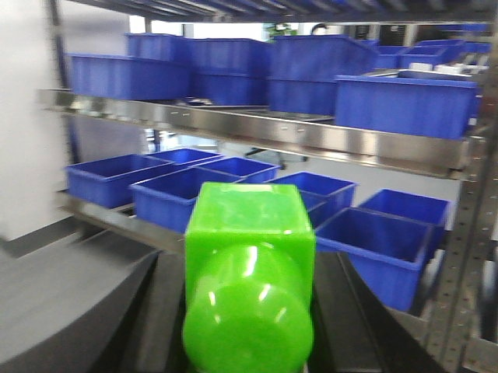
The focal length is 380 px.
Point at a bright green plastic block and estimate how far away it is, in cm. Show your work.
Pixel: (249, 225)
Opposite edges: (185, 277), (313, 279)
Apparent span = √((313 − 185)² + (279 − 277)²) = 128 px
Real span ≈ 3.0 cm
Depth = focal length × real span / apparent span = 380 × 3.0 / 128 = 8.9 cm
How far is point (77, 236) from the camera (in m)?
2.31
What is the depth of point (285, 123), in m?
1.22
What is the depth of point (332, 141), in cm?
117.9
